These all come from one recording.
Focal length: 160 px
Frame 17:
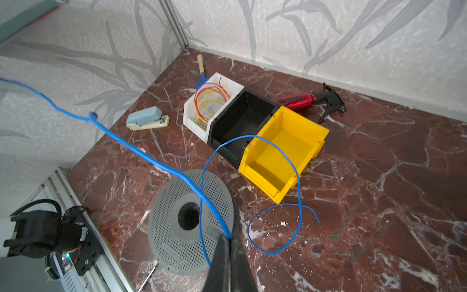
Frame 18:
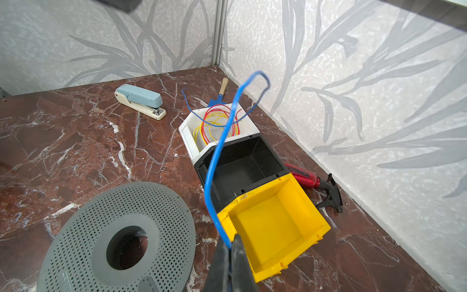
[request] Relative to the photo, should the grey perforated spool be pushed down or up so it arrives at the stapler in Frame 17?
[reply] up
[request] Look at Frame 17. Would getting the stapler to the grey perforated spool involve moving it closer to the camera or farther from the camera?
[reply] closer
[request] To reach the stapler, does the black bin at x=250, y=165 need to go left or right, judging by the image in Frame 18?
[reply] left
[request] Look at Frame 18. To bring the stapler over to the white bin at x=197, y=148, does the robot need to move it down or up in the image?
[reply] down
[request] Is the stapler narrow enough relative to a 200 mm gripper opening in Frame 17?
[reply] yes
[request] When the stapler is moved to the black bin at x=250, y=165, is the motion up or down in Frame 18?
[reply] down
